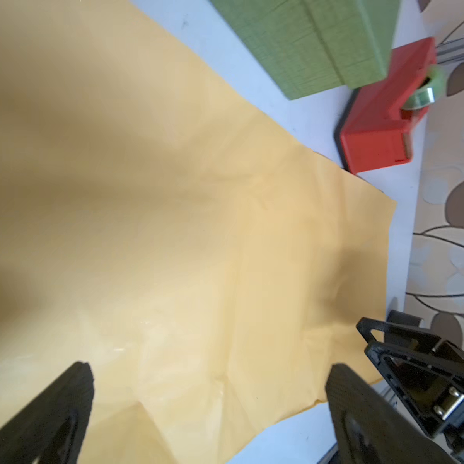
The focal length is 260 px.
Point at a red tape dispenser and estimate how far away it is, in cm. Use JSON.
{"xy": [383, 120], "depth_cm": 26.8}
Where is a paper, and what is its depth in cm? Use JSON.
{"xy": [122, 201], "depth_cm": 13.9}
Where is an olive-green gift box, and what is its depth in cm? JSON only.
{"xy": [315, 40], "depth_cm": 16.7}
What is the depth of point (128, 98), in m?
0.14
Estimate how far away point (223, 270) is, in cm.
19.3
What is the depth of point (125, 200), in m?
0.14
